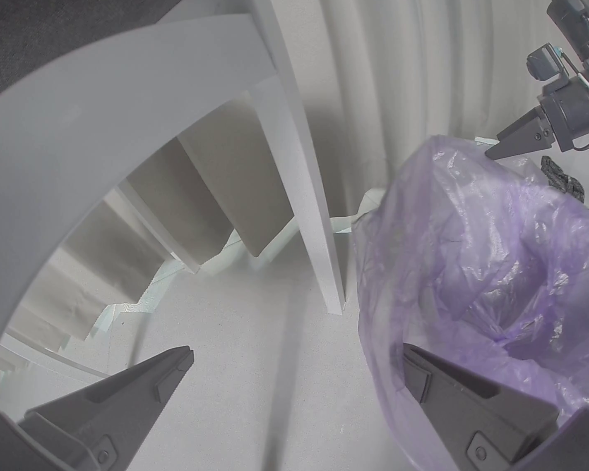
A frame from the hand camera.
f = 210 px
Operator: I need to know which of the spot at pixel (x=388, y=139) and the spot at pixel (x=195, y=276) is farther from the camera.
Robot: spot at pixel (x=195, y=276)
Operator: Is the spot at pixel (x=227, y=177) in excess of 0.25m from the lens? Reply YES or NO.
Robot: YES
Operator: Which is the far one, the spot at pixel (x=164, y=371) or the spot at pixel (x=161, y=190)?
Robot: spot at pixel (x=161, y=190)
